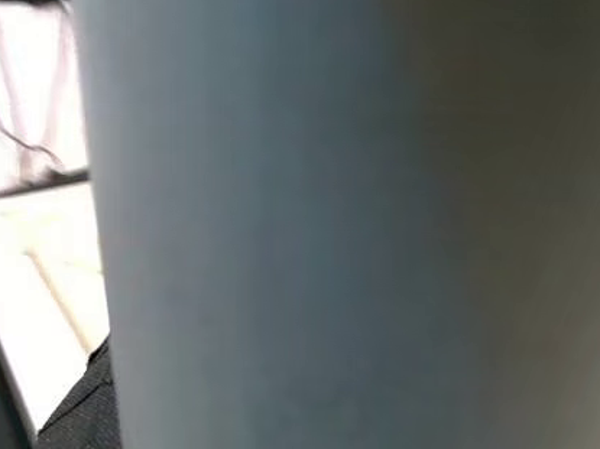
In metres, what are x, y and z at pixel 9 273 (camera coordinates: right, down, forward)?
(-0.173, 0.029, 0.328)

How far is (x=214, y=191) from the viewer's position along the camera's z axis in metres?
0.045

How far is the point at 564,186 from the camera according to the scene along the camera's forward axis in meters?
0.043

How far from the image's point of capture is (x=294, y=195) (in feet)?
0.143

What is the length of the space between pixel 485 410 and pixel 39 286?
0.318m

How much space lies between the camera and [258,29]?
40 mm

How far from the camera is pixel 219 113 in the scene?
0.043m

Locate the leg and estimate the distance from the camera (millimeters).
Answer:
(352,246), 44 millimeters

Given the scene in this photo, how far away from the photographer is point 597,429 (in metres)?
0.056

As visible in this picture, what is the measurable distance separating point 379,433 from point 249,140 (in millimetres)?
27

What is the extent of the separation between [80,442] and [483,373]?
0.047 metres

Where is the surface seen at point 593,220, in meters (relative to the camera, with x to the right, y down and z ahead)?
(0.021, 0.000, 0.045)

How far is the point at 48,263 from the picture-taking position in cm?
34.6

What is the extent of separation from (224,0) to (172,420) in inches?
1.50

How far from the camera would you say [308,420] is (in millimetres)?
50
